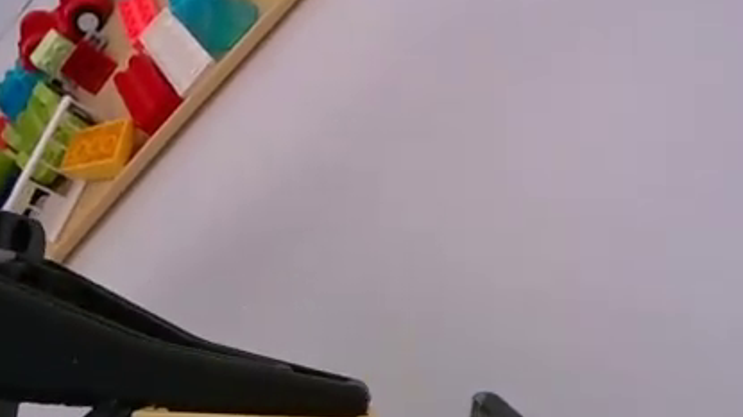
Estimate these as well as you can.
| the red block @ (147, 93) real width | 3 centimetres |
| point-to-point distance the yellow block @ (101, 151)–the red block @ (147, 93) | 5 centimetres |
